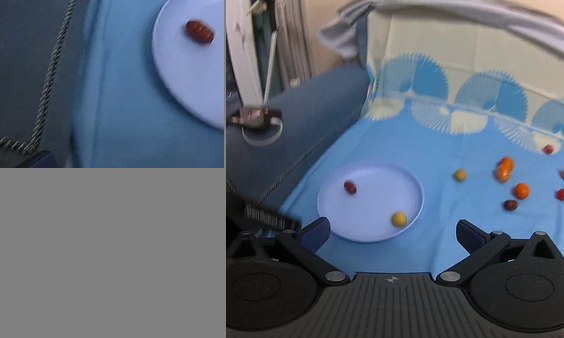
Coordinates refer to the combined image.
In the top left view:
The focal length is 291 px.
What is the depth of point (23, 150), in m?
0.20
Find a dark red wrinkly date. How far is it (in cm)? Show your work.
Position in the image: (199, 31)
Opposite edges: (186, 23), (212, 40)
Apparent span = sqrt((212 - 186)**2 + (40 - 23)**2) = 31 px
Real span ~ 3.3 cm
Depth = focal length * real span / apparent span = 291 * 3.3 / 31 = 31.0 cm
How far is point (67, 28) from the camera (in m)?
0.29
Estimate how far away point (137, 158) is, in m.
0.26
